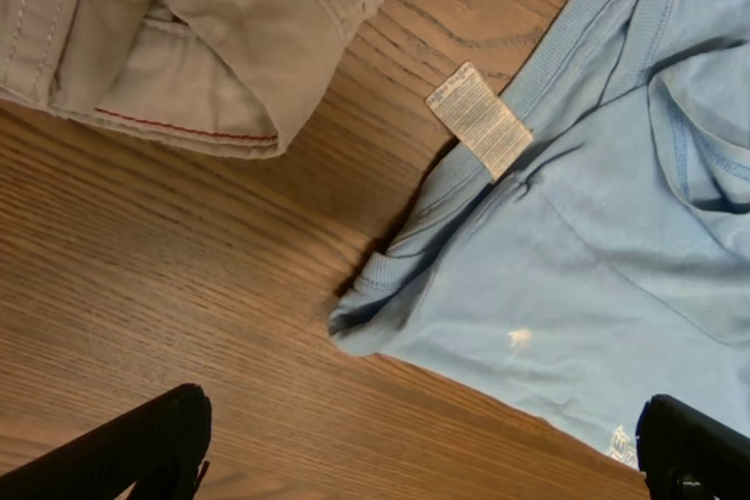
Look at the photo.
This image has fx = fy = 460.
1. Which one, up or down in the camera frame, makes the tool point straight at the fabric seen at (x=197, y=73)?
up
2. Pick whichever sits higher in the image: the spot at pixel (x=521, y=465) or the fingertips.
the fingertips
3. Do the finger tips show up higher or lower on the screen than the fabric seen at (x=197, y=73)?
lower
